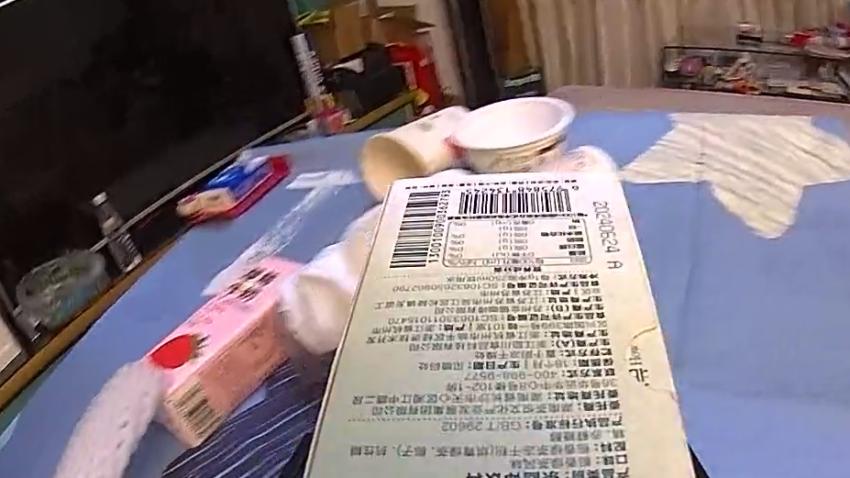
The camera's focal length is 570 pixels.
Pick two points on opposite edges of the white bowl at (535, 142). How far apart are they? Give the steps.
Physical span ≈ 8.7 cm
Edge pixels: (456, 144), (567, 128)
Span in the image = √((567 - 456)² + (144 - 128)²) = 112 px
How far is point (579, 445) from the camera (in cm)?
9.9
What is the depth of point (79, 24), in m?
1.226
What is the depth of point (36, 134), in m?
1.186
